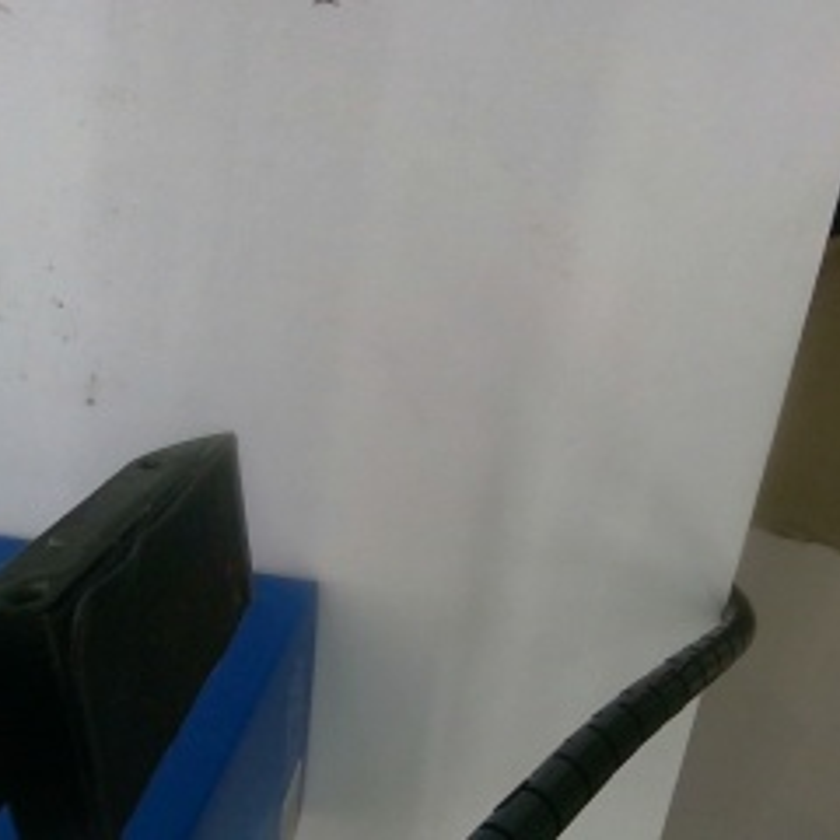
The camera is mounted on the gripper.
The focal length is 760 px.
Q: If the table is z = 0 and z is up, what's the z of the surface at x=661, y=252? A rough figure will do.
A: 0.00 m
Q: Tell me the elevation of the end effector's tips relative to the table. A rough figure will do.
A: 0.13 m
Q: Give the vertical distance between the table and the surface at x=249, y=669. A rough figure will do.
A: 0.05 m
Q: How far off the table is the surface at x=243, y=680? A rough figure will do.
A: 0.06 m
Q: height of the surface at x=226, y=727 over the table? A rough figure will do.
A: 0.08 m
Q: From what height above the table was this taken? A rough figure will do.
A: 0.24 m
